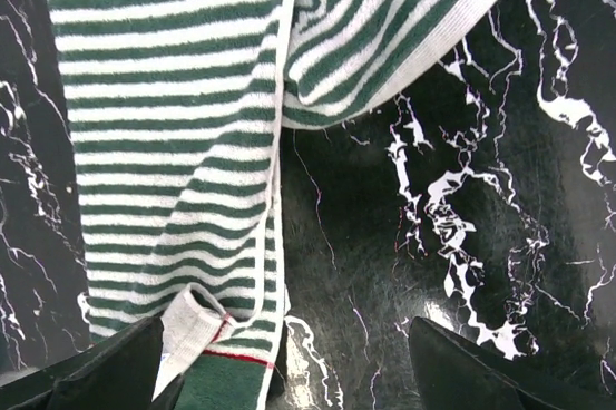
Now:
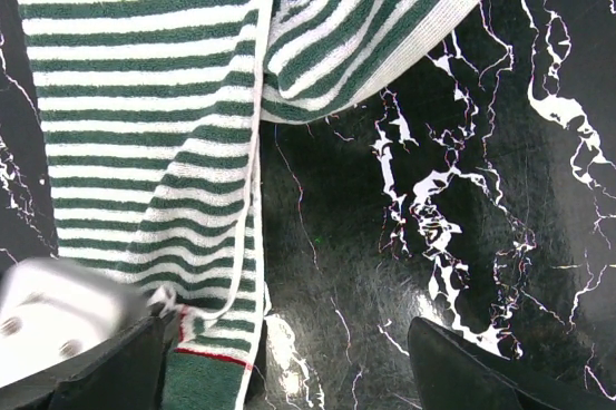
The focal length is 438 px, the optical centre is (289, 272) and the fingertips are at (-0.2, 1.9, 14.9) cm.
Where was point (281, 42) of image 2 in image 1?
[301, 52]
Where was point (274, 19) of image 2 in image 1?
[294, 30]
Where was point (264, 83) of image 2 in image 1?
[284, 90]
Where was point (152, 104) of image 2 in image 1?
[176, 113]
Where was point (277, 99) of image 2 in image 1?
[297, 106]
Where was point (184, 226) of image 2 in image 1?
[207, 230]
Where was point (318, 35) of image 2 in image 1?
[335, 44]
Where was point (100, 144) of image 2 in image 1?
[127, 152]
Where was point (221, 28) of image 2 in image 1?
[243, 39]
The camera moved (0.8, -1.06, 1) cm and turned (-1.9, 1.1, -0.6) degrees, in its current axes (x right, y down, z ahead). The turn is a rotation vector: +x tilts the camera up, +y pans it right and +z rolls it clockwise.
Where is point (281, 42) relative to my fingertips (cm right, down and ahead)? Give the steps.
Same point in image 1: (301, 52)
Lens distortion: small
With the camera's turn undone = (301, 52) rotated by (1.9, -1.1, 0.6) degrees = (295, 34)
Shift in x = 295 - 281 = 14 px
Pixels from centre = 295 - 289 = 6 px
Depth = (focal length * move right - pixels from centre * move ahead) / shift = (438 * 0.8 - 6 * 1) / 14 = (350.4 - 6) / 14 = 344.4 / 14 = 24.6 cm
Right of the camera = (x - centre x) * depth / focal length = (281 - 289) * 24.6 / 438 = -0.4 cm
Down from the camera = (y - centre y) * depth / focal length = (42 - 272) * 24.6 / 438 = -12.9 cm
From the fingertips = (right, down, depth) - fingertips = (-0.4, -12.9, 24.6) - (-0.2, 1.9, 14.9) = (-0.2, -14.8, 9.7) cm
Between the fingers? no
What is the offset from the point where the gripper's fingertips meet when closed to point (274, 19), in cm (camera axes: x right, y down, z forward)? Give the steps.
Same point in image 1: (294, 30)
Lens distortion: small
With the camera's turn undone = (294, 30) rotated by (1.9, -1.1, 0.6) degrees = (288, 11)
Shift in x = 288 - 274 = 14 px
Pixels from centre = 288 - 289 = -1 px
Depth = (focal length * move right - pixels from centre * move ahead) / shift = (438 * 0.8 - (-1) * 1) / 14 = (350.4 - (-1)) / 14 = 351.4 / 14 = 25.1 cm
Right of the camera: about -0.9 cm
Down from the camera: about -14.7 cm
From the fingertips = (right, down, depth) - fingertips = (-0.9, -14.7, 25.1) - (-0.2, 1.9, 14.9) = (-0.7, -16.6, 10.2) cm
Between the fingers? no
